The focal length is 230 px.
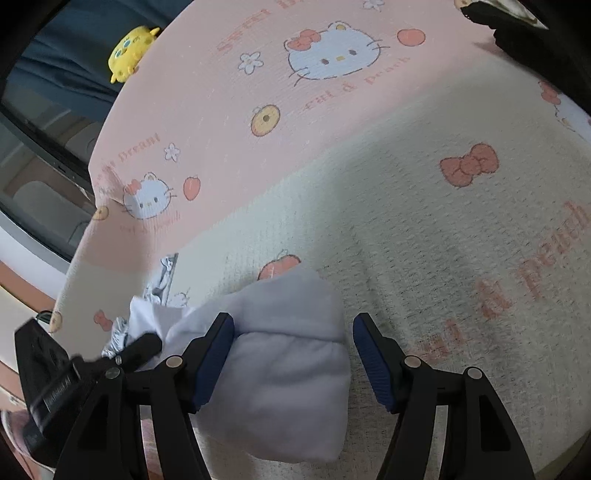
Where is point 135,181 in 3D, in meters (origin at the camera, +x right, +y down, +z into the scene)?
(-0.418, -0.181, 0.470)

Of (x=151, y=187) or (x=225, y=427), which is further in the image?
(x=151, y=187)

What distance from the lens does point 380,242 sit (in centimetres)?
15.6

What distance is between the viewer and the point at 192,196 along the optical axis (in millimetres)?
466

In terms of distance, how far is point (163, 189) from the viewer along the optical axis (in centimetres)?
47.6

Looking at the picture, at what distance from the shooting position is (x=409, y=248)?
0.139 m

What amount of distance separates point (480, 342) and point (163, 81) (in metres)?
0.619

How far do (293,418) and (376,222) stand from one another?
5.62 inches

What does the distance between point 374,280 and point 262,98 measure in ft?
1.172

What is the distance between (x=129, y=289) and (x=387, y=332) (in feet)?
1.804

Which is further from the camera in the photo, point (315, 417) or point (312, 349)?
point (312, 349)

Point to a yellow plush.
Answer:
(129, 51)

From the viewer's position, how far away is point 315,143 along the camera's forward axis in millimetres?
278

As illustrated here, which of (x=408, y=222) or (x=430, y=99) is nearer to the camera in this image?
(x=408, y=222)

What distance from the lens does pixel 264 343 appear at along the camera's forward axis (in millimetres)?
110

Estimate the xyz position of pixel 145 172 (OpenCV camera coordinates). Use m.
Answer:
(-0.374, -0.197, 0.457)

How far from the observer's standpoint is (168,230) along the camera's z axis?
1.630 feet

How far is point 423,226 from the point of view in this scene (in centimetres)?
13.9
